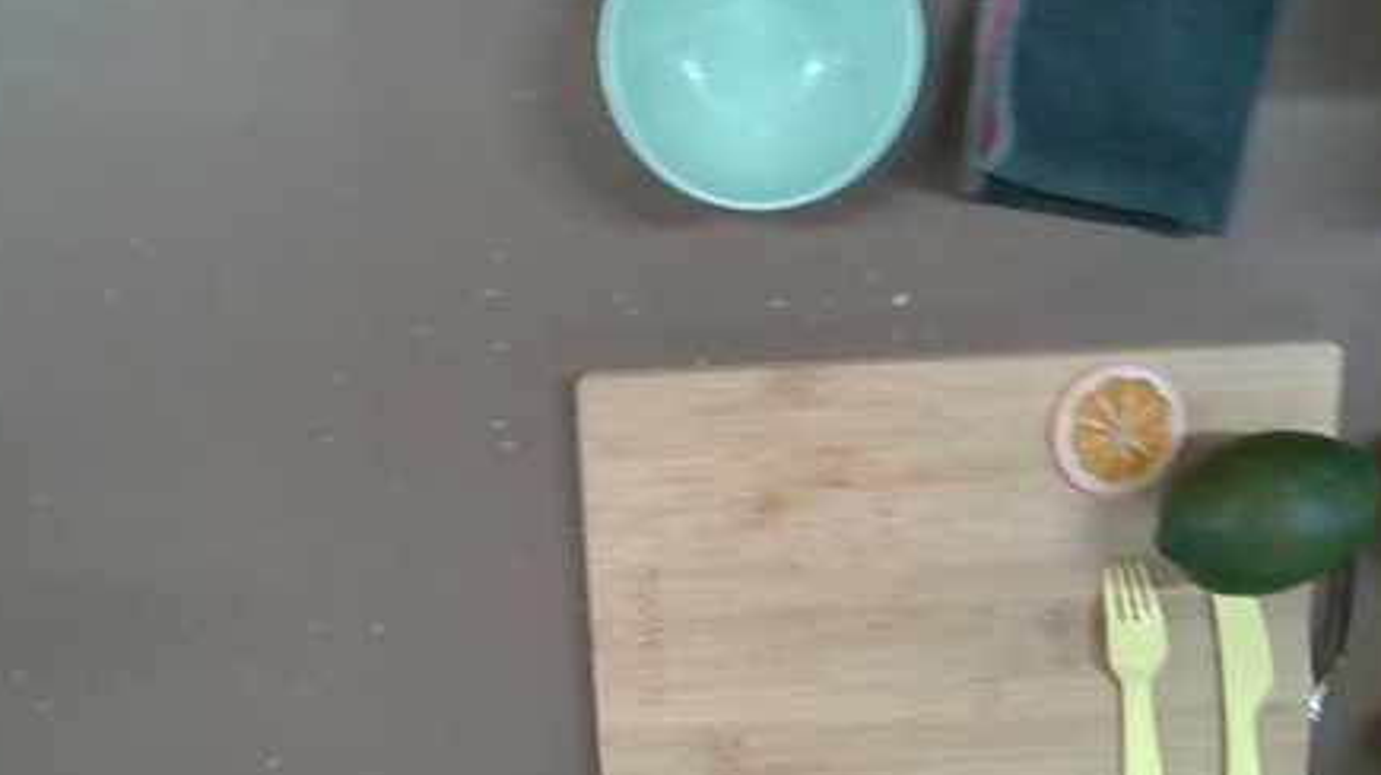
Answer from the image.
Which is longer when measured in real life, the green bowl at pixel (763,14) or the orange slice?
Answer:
The green bowl
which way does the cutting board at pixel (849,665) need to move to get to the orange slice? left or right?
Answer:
Right
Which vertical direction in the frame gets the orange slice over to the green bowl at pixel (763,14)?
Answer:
Up
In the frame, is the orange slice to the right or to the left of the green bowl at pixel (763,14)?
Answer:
Right
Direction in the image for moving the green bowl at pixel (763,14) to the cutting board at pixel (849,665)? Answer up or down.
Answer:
Down
